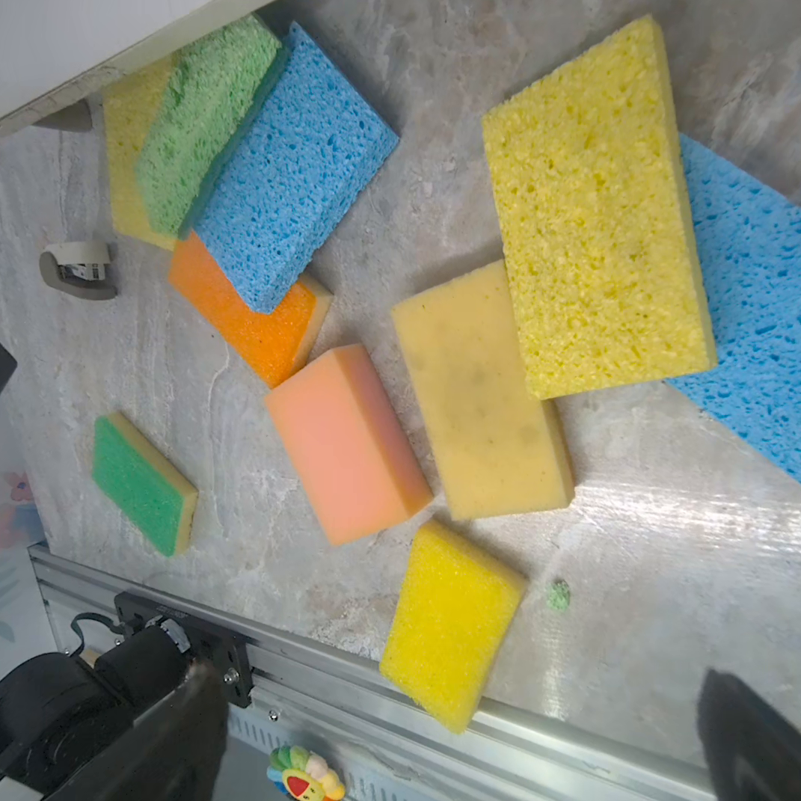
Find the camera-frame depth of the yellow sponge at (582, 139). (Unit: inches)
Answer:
The camera is 7.8 in from the yellow sponge at (582, 139).
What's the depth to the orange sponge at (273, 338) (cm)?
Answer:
That's 31.3 cm.
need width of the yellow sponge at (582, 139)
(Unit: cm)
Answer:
About 7.7 cm across.
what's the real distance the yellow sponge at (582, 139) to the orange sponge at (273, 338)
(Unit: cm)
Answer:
20.9 cm
